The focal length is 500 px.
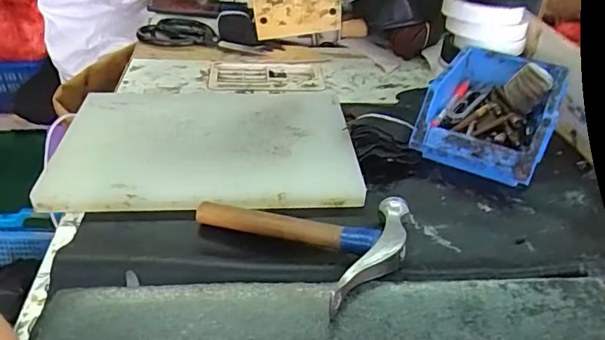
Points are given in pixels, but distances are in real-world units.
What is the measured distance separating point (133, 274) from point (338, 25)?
49.4 cm

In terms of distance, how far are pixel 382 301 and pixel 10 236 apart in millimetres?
824

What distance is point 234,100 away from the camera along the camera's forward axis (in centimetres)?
57.6

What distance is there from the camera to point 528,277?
0.381 m

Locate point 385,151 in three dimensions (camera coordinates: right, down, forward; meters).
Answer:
(0.083, -0.019, 0.496)

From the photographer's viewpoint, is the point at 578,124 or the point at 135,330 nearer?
the point at 135,330

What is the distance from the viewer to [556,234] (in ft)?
1.425

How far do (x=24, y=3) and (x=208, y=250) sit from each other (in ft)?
5.369

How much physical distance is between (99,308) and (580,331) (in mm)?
326

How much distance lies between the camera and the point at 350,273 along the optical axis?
0.350 metres

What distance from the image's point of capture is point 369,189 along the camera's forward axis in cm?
48.0

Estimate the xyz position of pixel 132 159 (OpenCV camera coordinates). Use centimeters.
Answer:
(-16.2, -1.0, 47.4)

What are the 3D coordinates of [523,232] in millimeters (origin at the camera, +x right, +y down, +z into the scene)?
(194, 55, 439)

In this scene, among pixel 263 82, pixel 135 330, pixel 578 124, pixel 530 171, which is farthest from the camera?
pixel 263 82

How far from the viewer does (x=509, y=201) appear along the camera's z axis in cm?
47.2

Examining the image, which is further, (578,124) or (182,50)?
(182,50)

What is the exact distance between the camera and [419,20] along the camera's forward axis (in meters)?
0.687

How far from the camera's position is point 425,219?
45.2 centimetres

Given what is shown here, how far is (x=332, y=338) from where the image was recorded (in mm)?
328

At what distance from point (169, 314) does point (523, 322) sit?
0.793 feet

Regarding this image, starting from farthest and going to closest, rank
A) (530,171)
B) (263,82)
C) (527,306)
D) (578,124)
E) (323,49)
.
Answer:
1. (323,49)
2. (263,82)
3. (578,124)
4. (530,171)
5. (527,306)
